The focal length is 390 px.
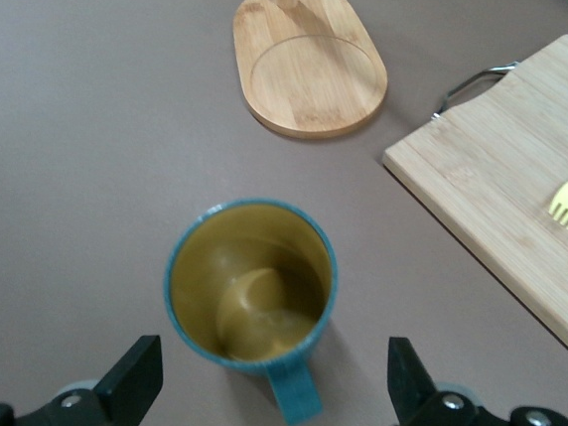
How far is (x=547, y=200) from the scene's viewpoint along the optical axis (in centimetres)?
28.0

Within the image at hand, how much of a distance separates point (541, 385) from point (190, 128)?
0.333 m

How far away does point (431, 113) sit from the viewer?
347 millimetres

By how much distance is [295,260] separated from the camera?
258 mm

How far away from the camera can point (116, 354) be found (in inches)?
10.34

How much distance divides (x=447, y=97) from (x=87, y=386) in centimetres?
36.8

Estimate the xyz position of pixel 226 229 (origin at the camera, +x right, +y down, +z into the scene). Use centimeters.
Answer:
(-3.2, 0.9, 21.7)

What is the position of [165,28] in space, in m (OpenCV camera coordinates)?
(-0.130, -0.202, 0.424)

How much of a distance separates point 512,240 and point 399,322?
3.97 inches

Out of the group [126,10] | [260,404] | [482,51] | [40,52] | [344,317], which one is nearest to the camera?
[260,404]

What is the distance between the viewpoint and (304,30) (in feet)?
1.292

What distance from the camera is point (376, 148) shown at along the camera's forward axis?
332 mm

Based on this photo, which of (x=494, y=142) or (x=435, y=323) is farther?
(x=494, y=142)

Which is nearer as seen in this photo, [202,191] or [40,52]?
[202,191]

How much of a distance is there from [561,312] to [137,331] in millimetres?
284

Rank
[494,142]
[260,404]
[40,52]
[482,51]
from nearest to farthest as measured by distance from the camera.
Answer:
[260,404] < [494,142] < [482,51] < [40,52]

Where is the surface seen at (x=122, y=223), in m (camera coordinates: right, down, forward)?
(-0.128, 0.009, 0.311)

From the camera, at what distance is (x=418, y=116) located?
0.346 meters

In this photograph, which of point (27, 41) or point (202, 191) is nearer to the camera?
point (202, 191)

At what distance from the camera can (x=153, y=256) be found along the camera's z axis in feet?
0.968

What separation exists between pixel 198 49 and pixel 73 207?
20.4cm

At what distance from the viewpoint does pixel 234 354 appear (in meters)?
0.257

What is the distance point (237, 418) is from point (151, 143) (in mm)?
237
